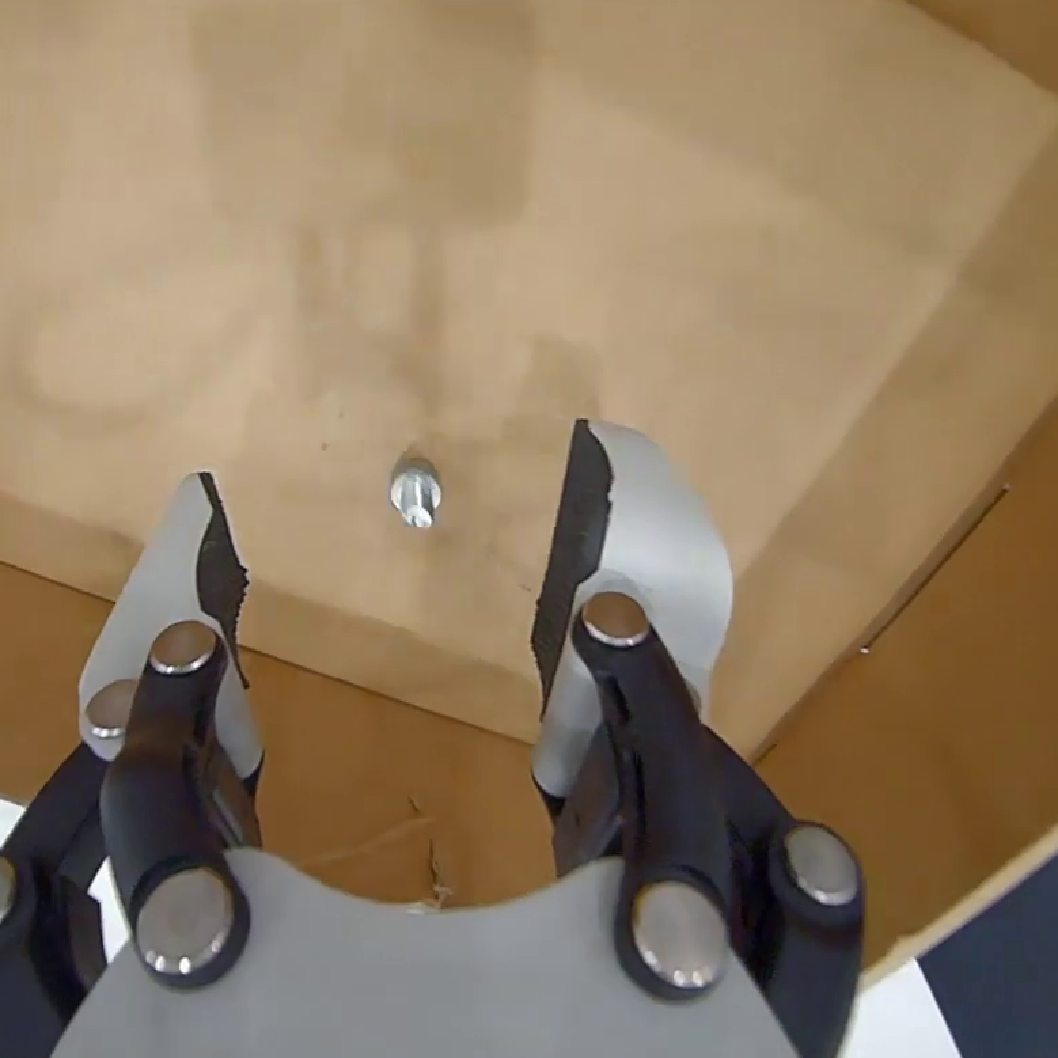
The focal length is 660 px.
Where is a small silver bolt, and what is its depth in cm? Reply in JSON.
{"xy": [417, 493], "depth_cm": 15.4}
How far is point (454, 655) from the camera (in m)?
0.191
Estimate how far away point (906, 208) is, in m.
0.128
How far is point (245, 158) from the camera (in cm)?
13.6
